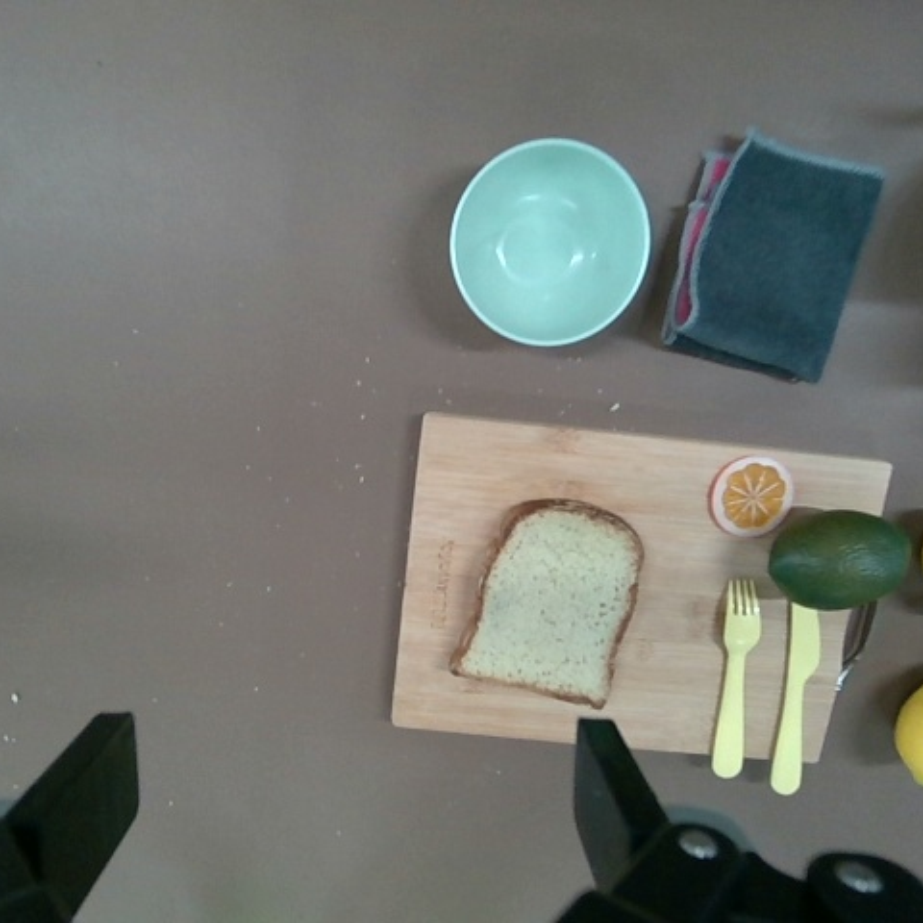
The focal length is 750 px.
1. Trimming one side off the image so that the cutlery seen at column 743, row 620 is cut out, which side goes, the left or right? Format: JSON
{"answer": "right"}
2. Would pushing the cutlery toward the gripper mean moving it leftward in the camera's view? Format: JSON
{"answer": "yes"}
